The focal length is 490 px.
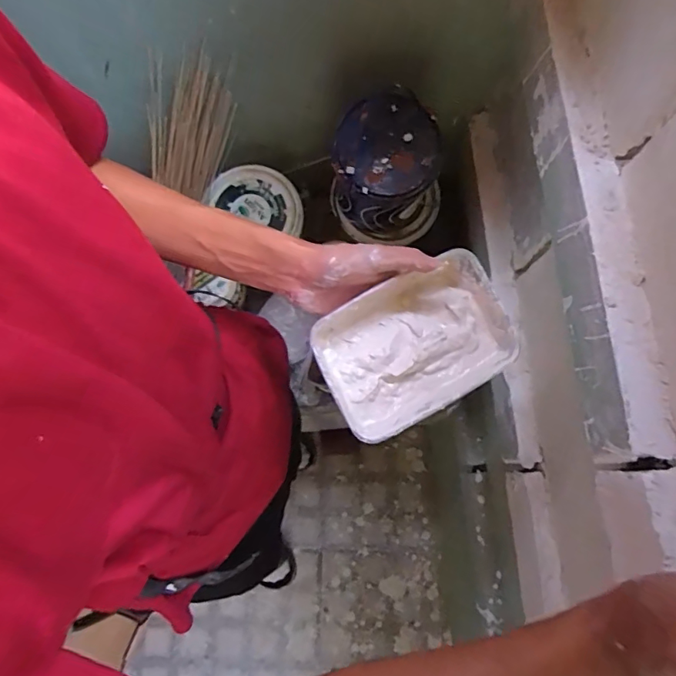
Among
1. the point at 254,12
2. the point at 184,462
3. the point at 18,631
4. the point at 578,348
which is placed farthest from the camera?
the point at 254,12

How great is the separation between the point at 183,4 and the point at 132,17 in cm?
7.1

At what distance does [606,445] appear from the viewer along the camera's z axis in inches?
18.49

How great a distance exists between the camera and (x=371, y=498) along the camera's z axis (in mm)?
1447

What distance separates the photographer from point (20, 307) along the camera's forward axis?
0.720 feet

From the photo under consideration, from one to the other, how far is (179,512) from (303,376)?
537 mm

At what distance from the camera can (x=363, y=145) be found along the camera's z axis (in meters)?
0.691

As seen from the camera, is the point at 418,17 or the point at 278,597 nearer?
the point at 418,17

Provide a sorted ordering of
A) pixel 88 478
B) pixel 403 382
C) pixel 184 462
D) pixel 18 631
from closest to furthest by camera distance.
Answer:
pixel 18 631, pixel 88 478, pixel 184 462, pixel 403 382

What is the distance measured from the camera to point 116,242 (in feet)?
0.954

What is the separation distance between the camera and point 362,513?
1.433 metres

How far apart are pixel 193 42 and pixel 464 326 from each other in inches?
20.29

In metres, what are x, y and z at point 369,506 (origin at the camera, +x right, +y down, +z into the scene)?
(0.091, 0.492, 1.440)

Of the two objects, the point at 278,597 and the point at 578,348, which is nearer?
the point at 578,348

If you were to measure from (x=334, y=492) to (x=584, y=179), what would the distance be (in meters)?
1.158

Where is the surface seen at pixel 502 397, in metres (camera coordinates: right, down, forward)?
(0.251, 0.091, 0.751)

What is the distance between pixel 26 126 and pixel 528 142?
754 millimetres

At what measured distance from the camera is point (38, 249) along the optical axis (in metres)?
0.235

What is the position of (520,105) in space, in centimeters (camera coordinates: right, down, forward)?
(28.5, -36.4, 77.1)

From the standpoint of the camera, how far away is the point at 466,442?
3.217 feet

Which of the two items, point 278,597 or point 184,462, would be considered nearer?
point 184,462

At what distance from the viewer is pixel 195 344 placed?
1.321 ft

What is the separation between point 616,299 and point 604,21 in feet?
0.973
